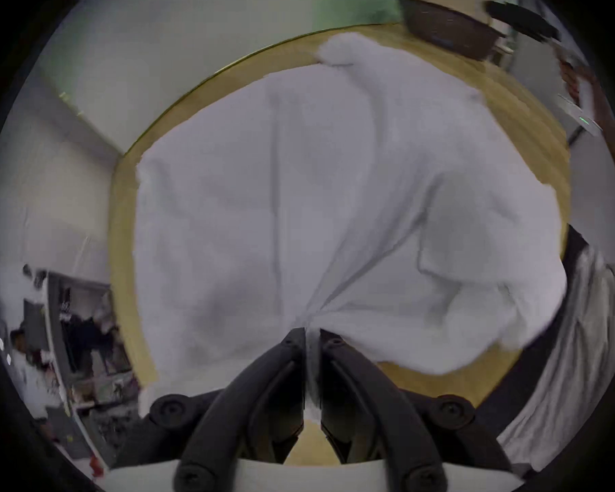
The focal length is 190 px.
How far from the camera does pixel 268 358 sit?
7.5 centimetres

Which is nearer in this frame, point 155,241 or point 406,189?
point 406,189

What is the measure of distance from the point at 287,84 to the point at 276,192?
187mm

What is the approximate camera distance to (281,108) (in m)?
0.209

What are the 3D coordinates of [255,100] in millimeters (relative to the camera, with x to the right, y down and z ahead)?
(-77, -213, 225)

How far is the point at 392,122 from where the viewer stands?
6.82 inches

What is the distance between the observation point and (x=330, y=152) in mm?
182

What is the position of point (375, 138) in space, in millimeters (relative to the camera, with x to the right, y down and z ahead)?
(70, -113, 174)

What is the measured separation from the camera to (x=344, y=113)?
19.1cm

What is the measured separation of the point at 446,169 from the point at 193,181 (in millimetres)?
297

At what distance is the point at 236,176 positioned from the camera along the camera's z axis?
20.3cm

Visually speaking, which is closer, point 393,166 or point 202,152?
point 393,166

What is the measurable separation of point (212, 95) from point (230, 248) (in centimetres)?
36.6

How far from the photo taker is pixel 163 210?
221 mm

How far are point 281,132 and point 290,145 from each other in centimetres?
2.8

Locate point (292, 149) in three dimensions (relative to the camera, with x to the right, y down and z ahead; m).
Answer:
(-0.017, -0.105, 0.193)

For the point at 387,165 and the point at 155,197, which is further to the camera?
the point at 155,197

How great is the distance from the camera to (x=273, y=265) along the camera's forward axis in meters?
0.170

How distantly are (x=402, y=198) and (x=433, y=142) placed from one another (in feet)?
0.295

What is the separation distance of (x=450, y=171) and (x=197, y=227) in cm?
28.2

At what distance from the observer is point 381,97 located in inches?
7.31
